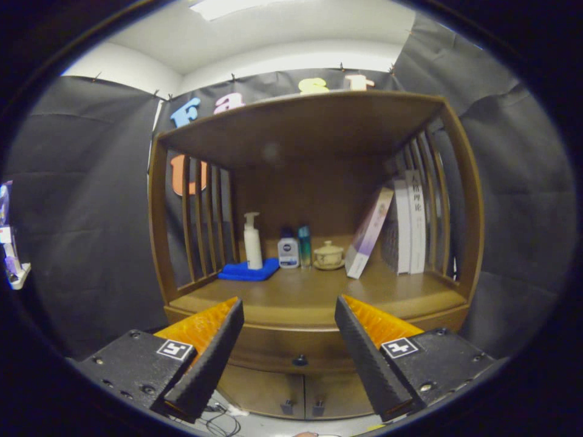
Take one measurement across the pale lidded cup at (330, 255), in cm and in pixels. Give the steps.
Real size ≈ 8.6 cm
Opposite edges: (312, 255), (344, 255)
Apparent size = 344 - 312 = 32 px
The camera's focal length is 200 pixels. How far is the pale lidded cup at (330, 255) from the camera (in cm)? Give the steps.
Depth = focal length · real size / apparent size = 200 · 8.6 / 32 = 53.8 cm
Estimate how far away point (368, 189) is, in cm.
54.7
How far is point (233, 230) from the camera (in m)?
0.611
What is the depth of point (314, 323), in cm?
25.1
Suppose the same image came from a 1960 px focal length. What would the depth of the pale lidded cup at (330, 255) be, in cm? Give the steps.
Depth = focal length · real size / apparent size = 1960 · 8.6 / 32 = 526.8 cm
